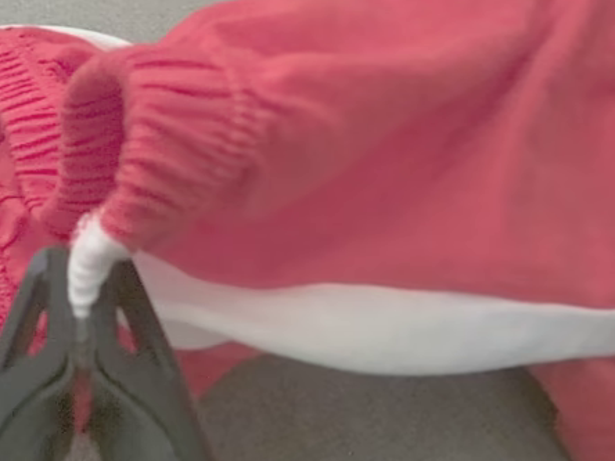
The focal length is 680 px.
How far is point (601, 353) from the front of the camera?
175mm

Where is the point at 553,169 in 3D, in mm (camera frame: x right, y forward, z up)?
(54, 182, 14)

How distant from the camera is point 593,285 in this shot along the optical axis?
17.2 centimetres

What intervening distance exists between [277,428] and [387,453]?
0.03 metres

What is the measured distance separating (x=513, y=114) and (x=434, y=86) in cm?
2.9

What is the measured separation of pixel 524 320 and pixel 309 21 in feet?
0.24

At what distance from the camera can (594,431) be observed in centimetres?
18.7

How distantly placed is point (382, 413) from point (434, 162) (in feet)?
0.22

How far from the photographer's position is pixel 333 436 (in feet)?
0.58

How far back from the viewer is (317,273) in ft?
0.45

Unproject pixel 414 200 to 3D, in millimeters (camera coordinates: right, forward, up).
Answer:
(20, 151, 6)

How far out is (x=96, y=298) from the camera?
0.284 ft

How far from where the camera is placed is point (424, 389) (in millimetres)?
198

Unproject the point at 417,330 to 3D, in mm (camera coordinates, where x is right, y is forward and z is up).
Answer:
(19, 142, -19)

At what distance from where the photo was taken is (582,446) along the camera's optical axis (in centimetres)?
19.1

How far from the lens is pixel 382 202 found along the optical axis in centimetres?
14.6
